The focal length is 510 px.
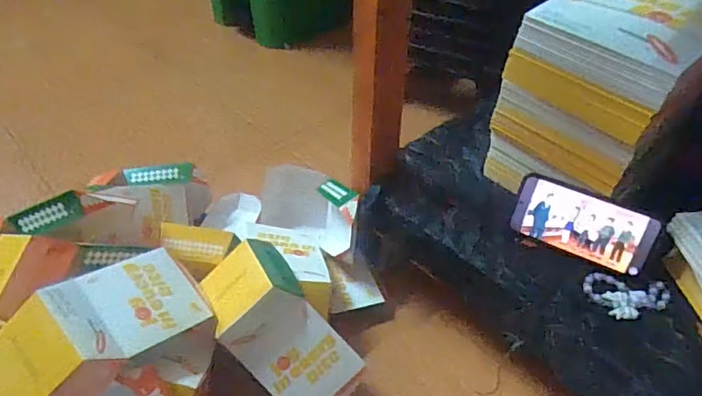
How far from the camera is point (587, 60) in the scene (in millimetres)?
552

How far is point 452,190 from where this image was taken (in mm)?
704

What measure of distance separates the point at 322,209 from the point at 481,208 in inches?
10.28

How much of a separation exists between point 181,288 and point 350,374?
0.739 ft

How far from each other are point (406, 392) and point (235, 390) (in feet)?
0.713

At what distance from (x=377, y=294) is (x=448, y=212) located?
0.530 ft

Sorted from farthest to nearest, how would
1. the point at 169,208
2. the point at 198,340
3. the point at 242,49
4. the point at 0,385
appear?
the point at 242,49
the point at 169,208
the point at 198,340
the point at 0,385

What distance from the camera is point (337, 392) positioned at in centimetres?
61.6

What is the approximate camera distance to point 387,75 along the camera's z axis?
59.3cm

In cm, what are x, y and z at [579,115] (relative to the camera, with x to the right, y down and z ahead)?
(26.2, -9.5, 58.5)

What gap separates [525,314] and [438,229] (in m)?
0.144

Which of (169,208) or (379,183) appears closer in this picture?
(379,183)

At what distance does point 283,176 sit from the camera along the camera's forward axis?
0.808m

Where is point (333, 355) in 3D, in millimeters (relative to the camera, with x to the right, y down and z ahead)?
(-22, 188, 611)

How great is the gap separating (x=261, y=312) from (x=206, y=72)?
0.953 metres

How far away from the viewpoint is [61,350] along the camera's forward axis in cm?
46.6

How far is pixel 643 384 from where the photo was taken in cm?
51.1

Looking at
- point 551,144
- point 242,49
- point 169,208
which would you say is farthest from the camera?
point 242,49

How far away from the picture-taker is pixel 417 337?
729 mm

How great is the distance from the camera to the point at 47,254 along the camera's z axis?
564 mm

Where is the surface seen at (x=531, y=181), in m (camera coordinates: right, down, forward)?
(0.224, -0.020, 0.630)

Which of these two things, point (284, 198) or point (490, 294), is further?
point (284, 198)
